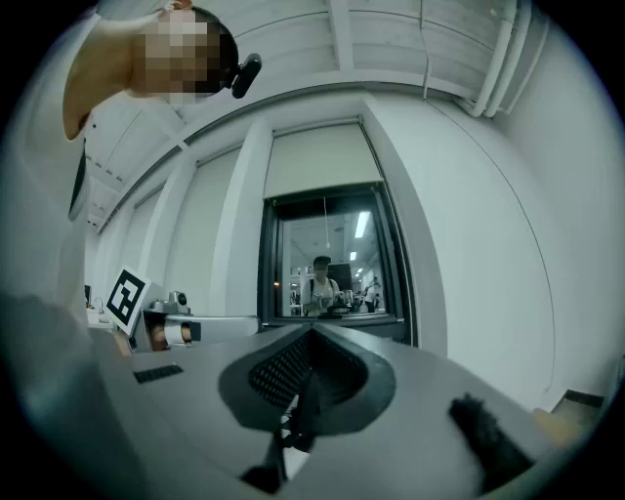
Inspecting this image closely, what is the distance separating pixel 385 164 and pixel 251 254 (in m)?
0.903

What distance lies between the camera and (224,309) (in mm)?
475

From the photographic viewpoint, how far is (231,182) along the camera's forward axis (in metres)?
0.679

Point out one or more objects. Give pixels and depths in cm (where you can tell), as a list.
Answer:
- window (329, 263)
- thin cord (325, 213)
- pale roller blind (326, 161): 87.0 cm

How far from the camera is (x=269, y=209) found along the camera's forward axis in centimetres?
89.5

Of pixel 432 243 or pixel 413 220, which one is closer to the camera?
pixel 432 243

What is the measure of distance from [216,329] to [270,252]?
2.397 feet

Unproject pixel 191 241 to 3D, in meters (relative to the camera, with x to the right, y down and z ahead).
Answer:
(-0.849, -0.064, 0.858)

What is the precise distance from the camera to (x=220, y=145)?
1.125 m

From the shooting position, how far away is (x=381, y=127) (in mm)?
646

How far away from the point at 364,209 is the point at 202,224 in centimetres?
112.4

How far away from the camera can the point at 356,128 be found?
95.0 cm

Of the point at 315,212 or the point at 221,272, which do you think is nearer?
the point at 221,272

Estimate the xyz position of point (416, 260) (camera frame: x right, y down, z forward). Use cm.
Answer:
(44.2, 4.0, 55.8)

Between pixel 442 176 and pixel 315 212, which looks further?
pixel 315 212

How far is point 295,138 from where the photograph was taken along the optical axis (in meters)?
1.017

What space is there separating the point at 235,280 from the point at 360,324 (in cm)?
58.2

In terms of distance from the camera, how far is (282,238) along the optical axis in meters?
1.020
